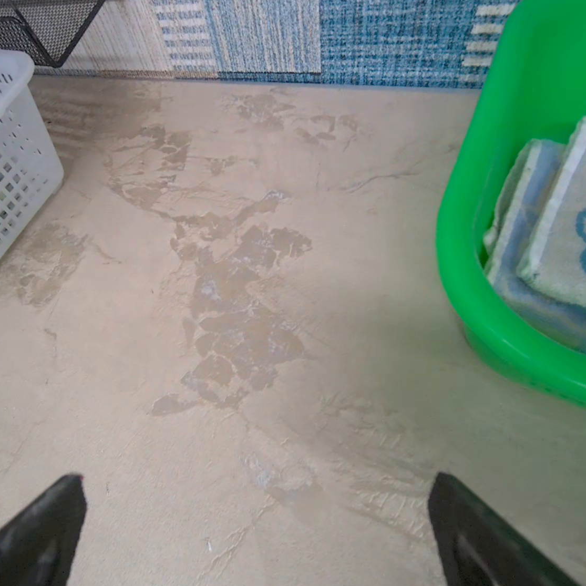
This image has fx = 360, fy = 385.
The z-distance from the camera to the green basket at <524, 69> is 20.6 centimetres.
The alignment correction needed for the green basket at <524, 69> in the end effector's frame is 15.8 centimetres to the right and 10.6 centimetres up.
